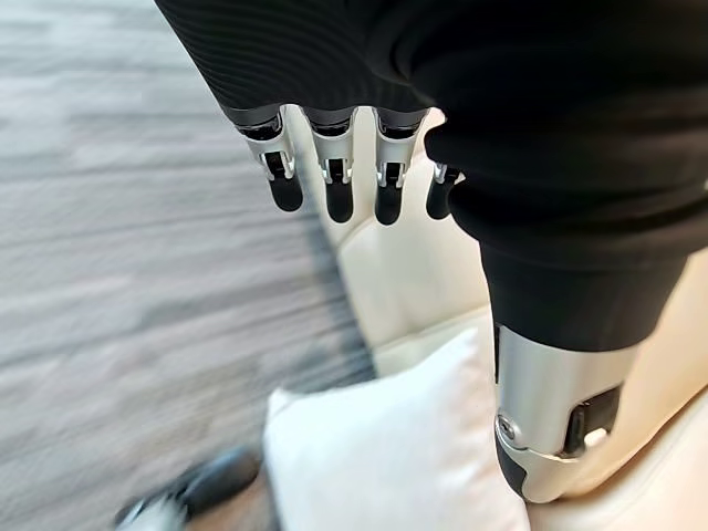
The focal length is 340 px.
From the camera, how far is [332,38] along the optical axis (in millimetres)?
65

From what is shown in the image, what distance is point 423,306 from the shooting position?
0.420 meters

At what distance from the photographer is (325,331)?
649mm

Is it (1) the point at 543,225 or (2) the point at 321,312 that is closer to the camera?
(1) the point at 543,225

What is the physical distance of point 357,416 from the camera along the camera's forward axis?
0.379 metres

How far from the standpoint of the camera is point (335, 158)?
6.39 inches

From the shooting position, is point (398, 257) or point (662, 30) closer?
point (662, 30)

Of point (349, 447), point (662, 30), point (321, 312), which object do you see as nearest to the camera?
point (662, 30)

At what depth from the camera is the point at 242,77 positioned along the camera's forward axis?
0.080 meters

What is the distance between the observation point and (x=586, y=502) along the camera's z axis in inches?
12.87

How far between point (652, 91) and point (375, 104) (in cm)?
5.8

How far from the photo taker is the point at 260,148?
0.142 metres

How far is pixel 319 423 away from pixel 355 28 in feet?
1.415

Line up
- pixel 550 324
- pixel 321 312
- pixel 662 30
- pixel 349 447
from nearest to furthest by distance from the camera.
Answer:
pixel 662 30
pixel 550 324
pixel 349 447
pixel 321 312

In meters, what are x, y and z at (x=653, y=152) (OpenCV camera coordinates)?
(0.038, -0.017, 0.045)

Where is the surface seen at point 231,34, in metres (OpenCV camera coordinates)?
(-0.025, -0.048, 0.067)

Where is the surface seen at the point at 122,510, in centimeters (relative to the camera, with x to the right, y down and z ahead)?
(-31.4, 29.7, 45.6)

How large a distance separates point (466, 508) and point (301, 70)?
0.339m

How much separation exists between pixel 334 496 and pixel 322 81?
0.420 meters

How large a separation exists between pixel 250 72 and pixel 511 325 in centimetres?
7.9

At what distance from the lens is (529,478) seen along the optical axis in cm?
8.6

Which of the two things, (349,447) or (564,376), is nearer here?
(564,376)

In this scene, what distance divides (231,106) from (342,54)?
0.042 meters
